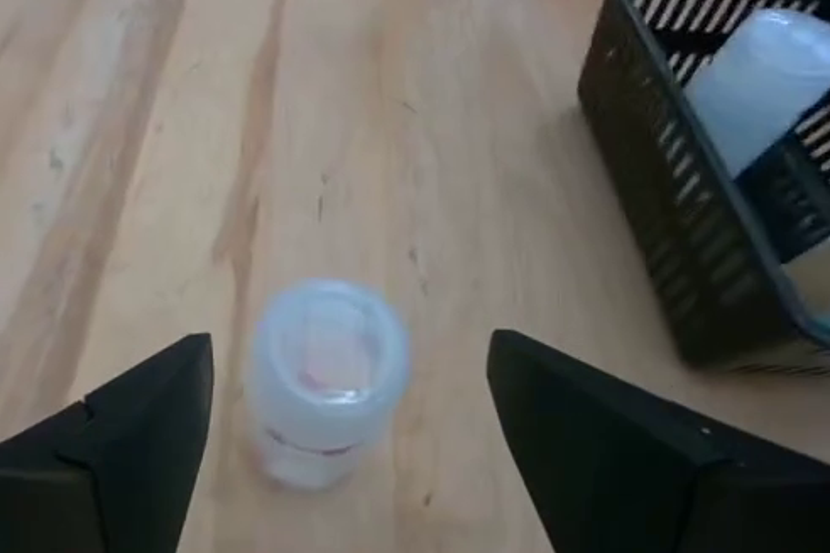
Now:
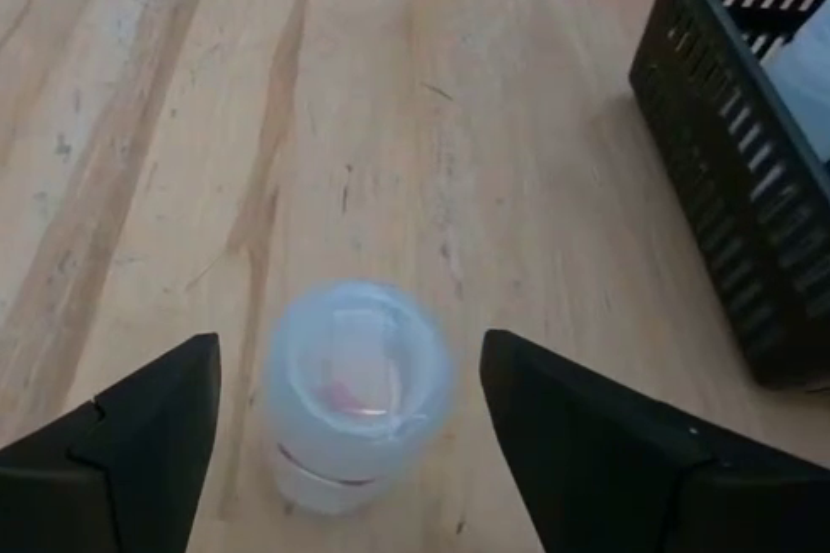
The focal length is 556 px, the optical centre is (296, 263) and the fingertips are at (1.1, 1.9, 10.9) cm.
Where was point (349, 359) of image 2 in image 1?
[325, 348]
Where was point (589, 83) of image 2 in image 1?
[541, 98]
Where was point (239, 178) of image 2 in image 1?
[221, 190]
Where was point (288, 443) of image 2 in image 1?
[273, 423]
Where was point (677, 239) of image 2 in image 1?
[619, 238]
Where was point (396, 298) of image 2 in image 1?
[366, 296]
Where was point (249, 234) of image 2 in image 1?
[232, 241]
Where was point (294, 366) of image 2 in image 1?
[281, 355]
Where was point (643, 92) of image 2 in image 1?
[589, 107]
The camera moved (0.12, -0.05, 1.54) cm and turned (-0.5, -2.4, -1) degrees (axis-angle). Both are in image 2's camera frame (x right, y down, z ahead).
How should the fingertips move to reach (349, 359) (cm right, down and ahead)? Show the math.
Match in image 1: (325, 348)
Lens distortion: small
With the camera's turn undone = (325, 348) rotated by (0.5, 2.4, 1) degrees = (347, 344)
Shift in y = 344 - 359 = -15 px
Pixels from centre = 344 - 263 = 81 px
Depth = (focal length * move down - pixels from centre * move ahead) / shift = (556 * (-0.05) - 81 * 1.54) / (-15) = (-27.8 - 124.74) / (-15) = -152.54 / (-15) = 10.2 cm
Right of the camera = (x - centre x) * depth / focal length = (349 - 296) * 10.2 / 556 = 1.0 cm
Down from the camera = (y - centre y) * depth / focal length = (359 - 263) * 10.2 / 556 = 1.8 cm
Offset = (right, down, depth) - fingertips = (1.0, 1.8, 10.2) - (1.1, 1.9, 10.9) = (-0.1, -0.1, -0.7) cm
Between the fingers? yes
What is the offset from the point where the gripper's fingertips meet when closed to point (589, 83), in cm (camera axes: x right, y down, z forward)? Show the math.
Match in image 1: (541, 98)
Lens distortion: small
With the camera's turn undone = (541, 98) rotated by (0.5, 2.4, 1) degrees = (573, 94)
Shift in x = 573 - 589 = -16 px
Pixels from centre = 573 - 296 = 277 px
Depth = (focal length * move right - pixels from centre * move ahead) / shift = (556 * 0.12 - 277 * 1.54) / (-16) = (66.72 - 426.58) / (-16) = -359.86 / (-16) = 22.5 cm
Right of the camera ~ 12.0 cm
Down from the camera ~ -7.4 cm
Offset = (right, down, depth) - fingertips = (12.0, -7.4, 22.5) - (1.1, 1.9, 10.9) = (10.9, -9.3, 11.6) cm
Between the fingers? no
